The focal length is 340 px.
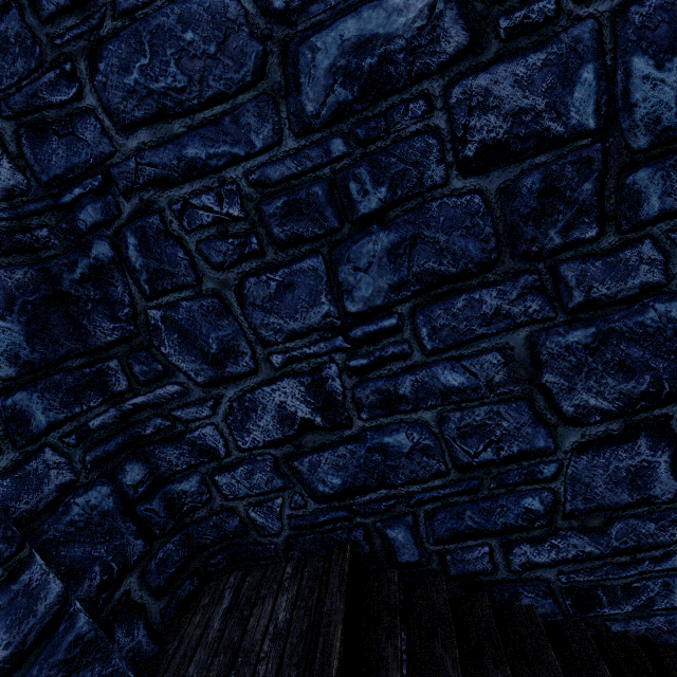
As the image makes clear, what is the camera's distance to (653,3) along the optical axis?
188 cm

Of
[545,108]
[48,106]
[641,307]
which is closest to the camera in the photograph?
[545,108]

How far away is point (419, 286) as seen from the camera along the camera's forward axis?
2.44 m

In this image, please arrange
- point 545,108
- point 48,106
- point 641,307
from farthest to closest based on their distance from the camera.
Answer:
point 48,106
point 641,307
point 545,108

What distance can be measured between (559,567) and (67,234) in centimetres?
491

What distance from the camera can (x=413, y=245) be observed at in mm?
2377

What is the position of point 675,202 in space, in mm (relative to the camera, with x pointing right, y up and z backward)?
(2099, 847, -2109)

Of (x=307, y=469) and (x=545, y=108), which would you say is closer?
(x=545, y=108)

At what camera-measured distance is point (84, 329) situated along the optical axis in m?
2.78

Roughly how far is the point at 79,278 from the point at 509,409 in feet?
11.7

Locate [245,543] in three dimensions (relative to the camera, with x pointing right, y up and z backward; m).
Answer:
(-0.90, -1.99, -3.29)

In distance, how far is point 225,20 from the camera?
2164 mm

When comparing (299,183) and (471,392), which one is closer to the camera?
(299,183)

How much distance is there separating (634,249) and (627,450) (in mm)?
1496

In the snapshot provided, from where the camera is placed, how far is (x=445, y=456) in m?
2.77

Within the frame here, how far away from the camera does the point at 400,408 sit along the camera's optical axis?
2.71 metres

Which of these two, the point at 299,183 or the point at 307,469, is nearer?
the point at 299,183

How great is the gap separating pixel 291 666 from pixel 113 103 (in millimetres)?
4014

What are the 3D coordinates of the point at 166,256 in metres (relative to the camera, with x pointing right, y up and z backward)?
(-1.34, 0.64, -2.63)

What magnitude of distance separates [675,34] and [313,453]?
358cm

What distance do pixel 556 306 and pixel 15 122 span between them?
415 cm

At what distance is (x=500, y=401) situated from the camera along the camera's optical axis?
2592 mm

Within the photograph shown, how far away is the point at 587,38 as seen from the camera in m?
1.96
